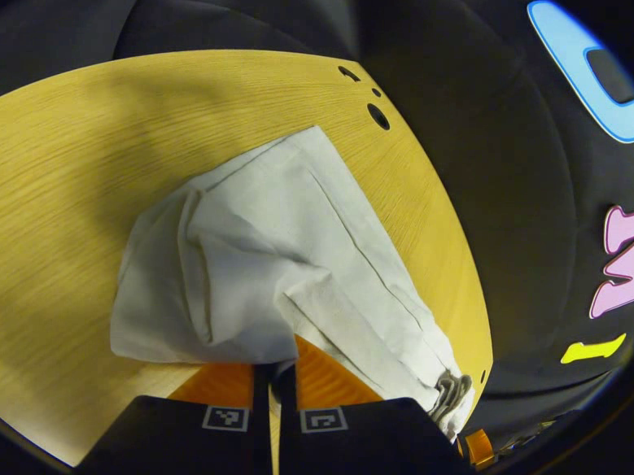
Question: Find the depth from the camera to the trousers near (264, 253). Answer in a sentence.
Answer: From where the picture was taken, the trousers near (264, 253) is about 6.1 inches away.

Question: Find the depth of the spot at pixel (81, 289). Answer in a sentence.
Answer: From where the picture was taken, the spot at pixel (81, 289) is about 3.4 inches away.

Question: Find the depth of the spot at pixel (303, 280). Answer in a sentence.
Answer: From where the picture was taken, the spot at pixel (303, 280) is about 6.6 inches away.

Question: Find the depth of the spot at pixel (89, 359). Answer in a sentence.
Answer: From where the picture was taken, the spot at pixel (89, 359) is about 3.1 inches away.

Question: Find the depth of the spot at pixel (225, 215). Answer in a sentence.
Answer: From where the picture was taken, the spot at pixel (225, 215) is about 5.8 inches away.

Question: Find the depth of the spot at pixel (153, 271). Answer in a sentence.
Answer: From where the picture was taken, the spot at pixel (153, 271) is about 4.4 inches away.

